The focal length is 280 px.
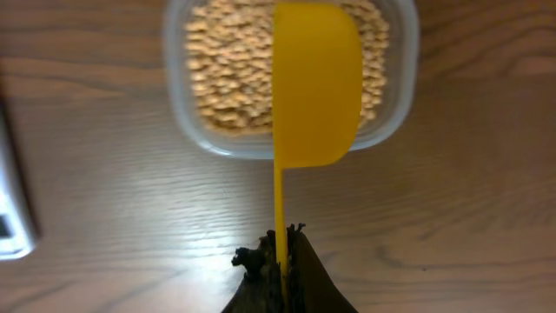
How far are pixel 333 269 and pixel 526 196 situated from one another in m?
0.243

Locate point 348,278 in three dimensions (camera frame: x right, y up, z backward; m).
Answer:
(0.085, -0.143, -0.325)

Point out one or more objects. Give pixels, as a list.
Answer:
- scoop [317,83]

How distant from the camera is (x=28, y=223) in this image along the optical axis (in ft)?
0.808

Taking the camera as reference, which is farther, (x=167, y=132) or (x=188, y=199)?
(x=188, y=199)

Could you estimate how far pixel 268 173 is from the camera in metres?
0.275

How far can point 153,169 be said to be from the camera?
0.843ft

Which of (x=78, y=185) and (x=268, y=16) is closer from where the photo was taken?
(x=268, y=16)

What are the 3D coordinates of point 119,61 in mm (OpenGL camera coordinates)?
(-127, 76, -228)

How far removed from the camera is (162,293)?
0.970 ft

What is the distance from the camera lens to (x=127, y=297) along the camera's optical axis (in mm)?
291

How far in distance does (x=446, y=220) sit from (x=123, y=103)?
1.169 ft

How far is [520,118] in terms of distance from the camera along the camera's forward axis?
298 millimetres

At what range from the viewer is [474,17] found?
0.260m

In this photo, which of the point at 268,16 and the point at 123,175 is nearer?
the point at 268,16

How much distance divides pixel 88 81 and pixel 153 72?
5.2 centimetres

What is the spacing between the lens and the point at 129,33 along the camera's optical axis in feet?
0.733

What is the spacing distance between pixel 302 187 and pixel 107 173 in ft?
0.598
